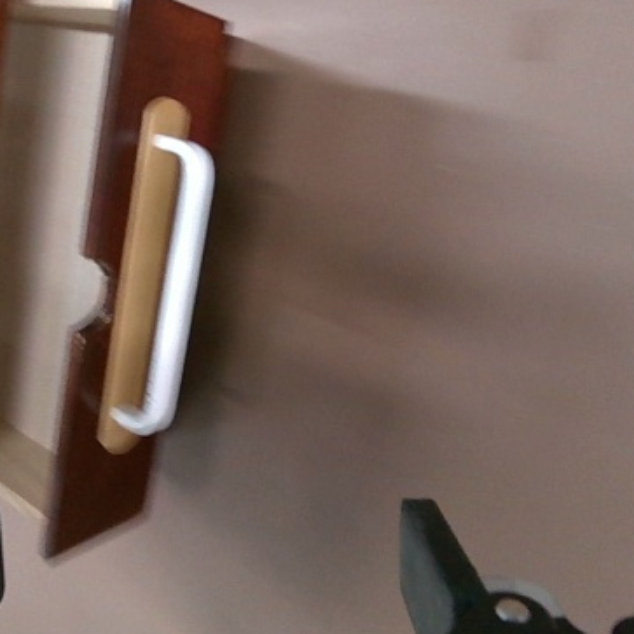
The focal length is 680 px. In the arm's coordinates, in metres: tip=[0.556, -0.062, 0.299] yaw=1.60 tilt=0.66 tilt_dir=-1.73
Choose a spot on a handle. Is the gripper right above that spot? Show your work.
Handle: pixel (170, 269)
Going straight down, the gripper lands at: (528, 326)
Offset right in the image: about -0.162 m
Offset up in the image: about 0.037 m
Image right, in the arm's axes = (cos(yaw), sin(yaw)) = (cos(1.60), sin(1.60)) = (-0.029, 1.000)
Image up, in the arm's axes = (-sin(yaw), cos(yaw)) = (-1.000, -0.029)
Move = offset right * image right + offset up * image up = -0.162 * (-0.029, 1.000) + 0.037 * (-1.000, -0.029) = (-0.032, -0.163) m
Goal = tip + move = (0.556, -0.062) + (-0.032, -0.163) = (0.524, -0.225) m
Length of the move = sqrt((-0.032)^2 + (-0.163)^2) = 0.166 m
Lined up (within 0.02 m)? 0.166 >= 0.02, so no
